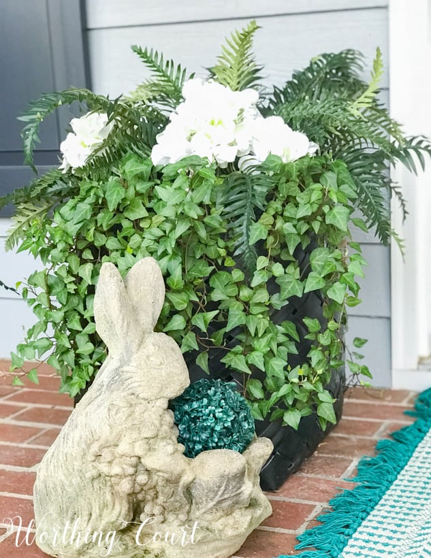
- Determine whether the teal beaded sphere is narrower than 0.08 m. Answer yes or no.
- no
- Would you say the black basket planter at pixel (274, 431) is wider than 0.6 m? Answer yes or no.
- no
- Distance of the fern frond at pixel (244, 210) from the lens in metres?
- 1.67 m
